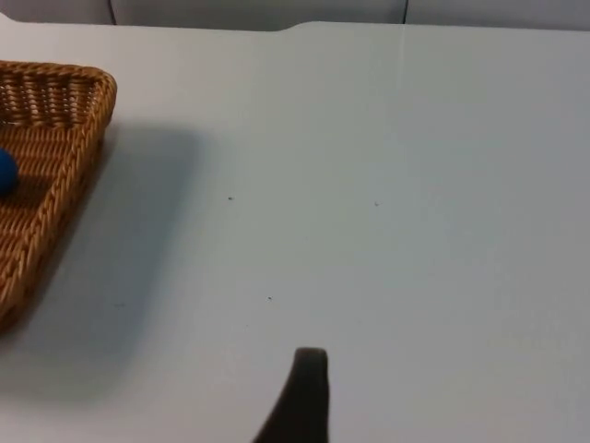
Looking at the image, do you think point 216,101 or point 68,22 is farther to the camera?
point 68,22

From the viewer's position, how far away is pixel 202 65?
2.231 feet

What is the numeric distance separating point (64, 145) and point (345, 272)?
31.0 cm

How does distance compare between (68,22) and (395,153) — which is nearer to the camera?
(395,153)

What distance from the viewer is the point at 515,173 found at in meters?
0.556

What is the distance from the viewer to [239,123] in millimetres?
608

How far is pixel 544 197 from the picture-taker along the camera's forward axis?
0.534 metres

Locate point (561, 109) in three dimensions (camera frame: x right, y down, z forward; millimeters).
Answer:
(293, -140, 622)

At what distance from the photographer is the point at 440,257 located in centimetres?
48.8

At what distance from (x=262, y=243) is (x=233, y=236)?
27 millimetres

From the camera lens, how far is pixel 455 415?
39.6 centimetres

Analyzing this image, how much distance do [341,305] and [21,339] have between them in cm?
25.0

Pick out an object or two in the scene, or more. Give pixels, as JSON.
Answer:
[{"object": "basket", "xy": [64, 149]}]

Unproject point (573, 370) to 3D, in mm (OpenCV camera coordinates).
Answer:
(206, 98, 418)

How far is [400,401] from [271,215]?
20.5 cm

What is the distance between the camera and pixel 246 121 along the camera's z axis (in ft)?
2.004

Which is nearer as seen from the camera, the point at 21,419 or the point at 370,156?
the point at 21,419

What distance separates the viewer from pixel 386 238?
50.2 cm
